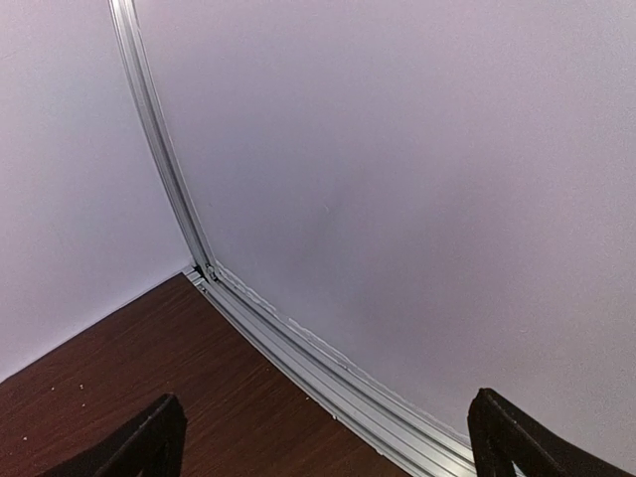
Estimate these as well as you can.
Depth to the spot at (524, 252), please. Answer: 15.1 cm
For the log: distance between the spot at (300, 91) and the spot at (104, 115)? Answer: 37.5 cm
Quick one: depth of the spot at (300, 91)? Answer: 22.0 cm
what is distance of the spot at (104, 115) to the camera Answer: 41.2 cm
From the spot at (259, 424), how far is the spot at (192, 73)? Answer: 36.6 cm
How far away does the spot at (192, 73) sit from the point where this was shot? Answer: 32.5 cm
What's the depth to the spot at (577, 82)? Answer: 9.8 cm
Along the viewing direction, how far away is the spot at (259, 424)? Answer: 26.8 cm
